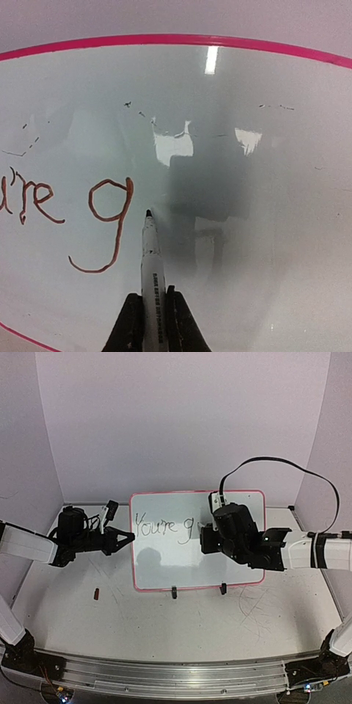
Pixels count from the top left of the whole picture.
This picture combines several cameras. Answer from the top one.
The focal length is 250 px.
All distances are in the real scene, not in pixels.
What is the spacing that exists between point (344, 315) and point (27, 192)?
274mm

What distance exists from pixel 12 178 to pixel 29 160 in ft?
0.082

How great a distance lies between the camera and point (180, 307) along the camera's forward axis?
0.076m

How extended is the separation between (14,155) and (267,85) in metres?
0.176

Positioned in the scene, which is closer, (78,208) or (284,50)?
(284,50)

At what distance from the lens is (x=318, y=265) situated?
0.488ft

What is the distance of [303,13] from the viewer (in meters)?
0.332

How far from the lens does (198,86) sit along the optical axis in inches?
5.17

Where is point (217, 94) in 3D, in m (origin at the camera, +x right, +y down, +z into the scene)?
(0.023, -0.044, 0.131)

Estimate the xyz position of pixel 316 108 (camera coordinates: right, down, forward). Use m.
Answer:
(0.080, -0.038, 0.125)

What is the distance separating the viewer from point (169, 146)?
0.467 feet

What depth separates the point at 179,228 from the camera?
0.508ft

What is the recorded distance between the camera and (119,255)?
16.7 cm

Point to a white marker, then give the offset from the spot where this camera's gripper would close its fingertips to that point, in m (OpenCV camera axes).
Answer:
(153,279), offset (-0.003, -0.010, 0.001)

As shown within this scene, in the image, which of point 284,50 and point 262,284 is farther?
point 262,284

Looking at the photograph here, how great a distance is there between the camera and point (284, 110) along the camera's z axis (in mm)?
128

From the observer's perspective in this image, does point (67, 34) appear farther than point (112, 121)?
Yes

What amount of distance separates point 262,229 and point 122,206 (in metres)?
0.089
